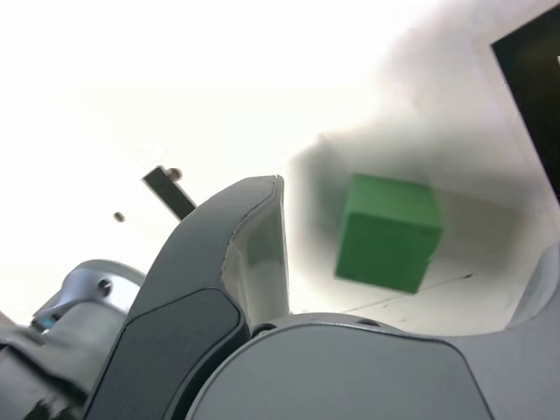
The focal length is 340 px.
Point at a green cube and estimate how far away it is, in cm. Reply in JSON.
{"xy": [391, 227], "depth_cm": 14.5}
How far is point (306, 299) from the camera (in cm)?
23.5
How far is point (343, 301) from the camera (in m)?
0.23
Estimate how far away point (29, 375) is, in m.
0.20
